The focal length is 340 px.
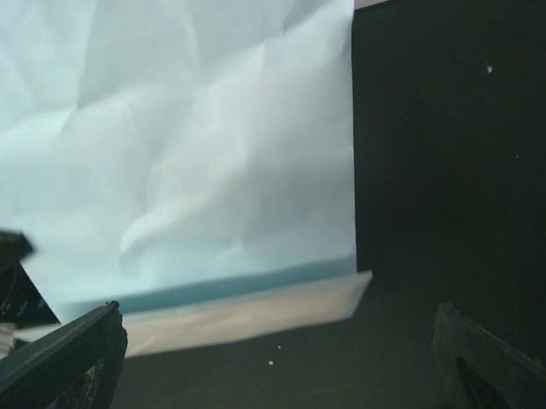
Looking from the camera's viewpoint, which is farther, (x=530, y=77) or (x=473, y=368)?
(x=530, y=77)

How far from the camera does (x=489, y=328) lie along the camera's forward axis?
0.867 feet

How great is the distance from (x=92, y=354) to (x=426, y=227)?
1.010ft

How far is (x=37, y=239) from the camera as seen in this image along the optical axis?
20.2 cm

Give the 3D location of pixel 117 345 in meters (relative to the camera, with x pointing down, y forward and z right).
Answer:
(0.038, 0.090, -0.042)

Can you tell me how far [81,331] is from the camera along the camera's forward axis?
7.7 centimetres

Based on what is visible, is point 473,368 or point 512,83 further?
point 512,83

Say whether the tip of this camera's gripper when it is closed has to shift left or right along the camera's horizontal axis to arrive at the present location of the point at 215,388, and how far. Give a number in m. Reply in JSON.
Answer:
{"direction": "left", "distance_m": 0.060}

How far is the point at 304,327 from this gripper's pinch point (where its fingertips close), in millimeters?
257

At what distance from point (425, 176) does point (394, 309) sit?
13.7 cm

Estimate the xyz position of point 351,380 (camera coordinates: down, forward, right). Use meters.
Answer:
(0.156, 0.295, 0.073)

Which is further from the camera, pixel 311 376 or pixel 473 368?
pixel 311 376

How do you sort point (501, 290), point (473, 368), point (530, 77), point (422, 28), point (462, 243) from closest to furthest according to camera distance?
point (473, 368)
point (501, 290)
point (462, 243)
point (530, 77)
point (422, 28)

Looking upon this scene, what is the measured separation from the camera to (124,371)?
1.371 ft

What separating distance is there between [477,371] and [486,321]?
0.237 metres

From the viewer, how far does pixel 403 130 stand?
37.1cm

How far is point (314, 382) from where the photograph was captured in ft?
1.014

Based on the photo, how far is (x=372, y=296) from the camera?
12.44 inches

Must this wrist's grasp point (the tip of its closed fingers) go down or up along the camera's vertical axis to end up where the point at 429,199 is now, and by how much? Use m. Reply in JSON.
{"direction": "up", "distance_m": 0.039}

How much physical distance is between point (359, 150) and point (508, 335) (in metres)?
0.227

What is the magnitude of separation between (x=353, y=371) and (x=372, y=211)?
0.155m

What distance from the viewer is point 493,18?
376 millimetres

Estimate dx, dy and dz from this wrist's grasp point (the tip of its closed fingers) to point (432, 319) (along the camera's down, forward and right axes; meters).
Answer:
(0.065, 0.190, 0.137)

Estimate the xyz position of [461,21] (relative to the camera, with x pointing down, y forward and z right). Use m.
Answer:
(-0.220, 0.394, 0.229)

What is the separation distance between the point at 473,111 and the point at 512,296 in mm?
188

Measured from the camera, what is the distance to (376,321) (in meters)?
0.305

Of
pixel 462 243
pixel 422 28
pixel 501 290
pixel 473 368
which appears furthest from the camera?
pixel 422 28
